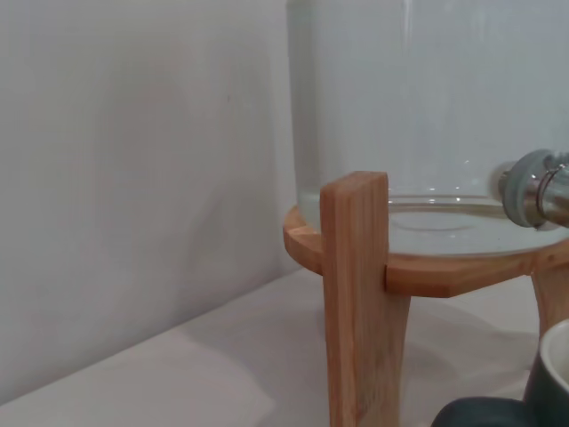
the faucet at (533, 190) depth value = 21.8 centimetres.
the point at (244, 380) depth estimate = 34.2 centimetres.
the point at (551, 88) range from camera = 23.6 centimetres.
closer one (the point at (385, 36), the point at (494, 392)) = The point at (385, 36).
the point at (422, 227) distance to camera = 26.4 centimetres.
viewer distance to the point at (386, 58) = 24.3 centimetres.
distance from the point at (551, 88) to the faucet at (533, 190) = 5.1 centimetres.
